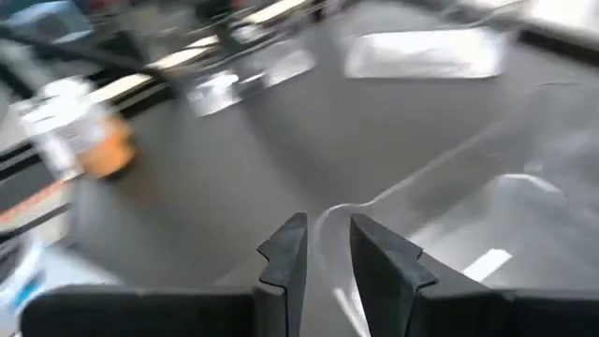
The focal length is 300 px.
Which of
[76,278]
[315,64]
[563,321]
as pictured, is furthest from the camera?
[315,64]

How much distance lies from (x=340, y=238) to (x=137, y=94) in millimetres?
538

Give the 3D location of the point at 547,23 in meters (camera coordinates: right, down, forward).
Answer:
(0.366, -0.217, 0.445)

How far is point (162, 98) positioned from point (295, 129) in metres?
0.330

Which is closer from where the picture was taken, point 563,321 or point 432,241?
point 563,321

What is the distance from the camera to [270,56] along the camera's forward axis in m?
0.611

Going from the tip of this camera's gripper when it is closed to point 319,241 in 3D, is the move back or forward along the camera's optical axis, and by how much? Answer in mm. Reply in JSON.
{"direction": "forward", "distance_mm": 221}

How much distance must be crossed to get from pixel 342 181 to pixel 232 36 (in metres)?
0.423

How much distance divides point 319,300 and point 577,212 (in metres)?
0.256

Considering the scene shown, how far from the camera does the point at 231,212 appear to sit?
38.8 centimetres

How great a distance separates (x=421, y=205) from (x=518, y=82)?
240 mm

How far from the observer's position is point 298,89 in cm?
52.0

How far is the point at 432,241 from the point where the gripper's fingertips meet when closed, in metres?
0.231

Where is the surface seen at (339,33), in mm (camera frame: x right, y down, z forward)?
(78, -277, 611)

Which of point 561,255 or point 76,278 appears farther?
point 561,255

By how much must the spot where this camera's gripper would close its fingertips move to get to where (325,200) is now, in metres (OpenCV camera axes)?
(0.019, 0.018, 0.254)

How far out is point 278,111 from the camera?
49.6 cm

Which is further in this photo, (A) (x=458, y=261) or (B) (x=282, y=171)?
(B) (x=282, y=171)

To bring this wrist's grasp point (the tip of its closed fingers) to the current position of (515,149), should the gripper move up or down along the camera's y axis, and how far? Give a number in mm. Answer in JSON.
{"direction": "up", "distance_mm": 43}

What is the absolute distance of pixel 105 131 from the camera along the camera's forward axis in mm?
462

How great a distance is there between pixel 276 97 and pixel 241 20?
0.223 m

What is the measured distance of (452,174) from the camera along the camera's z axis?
0.342 meters

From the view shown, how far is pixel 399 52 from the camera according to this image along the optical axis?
51.1 centimetres

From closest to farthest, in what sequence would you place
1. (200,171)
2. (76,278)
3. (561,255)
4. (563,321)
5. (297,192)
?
(563,321) < (76,278) < (561,255) < (297,192) < (200,171)

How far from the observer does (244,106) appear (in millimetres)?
529

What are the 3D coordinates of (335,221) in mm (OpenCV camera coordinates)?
(39, 57, 342)

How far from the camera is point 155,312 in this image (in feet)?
0.115
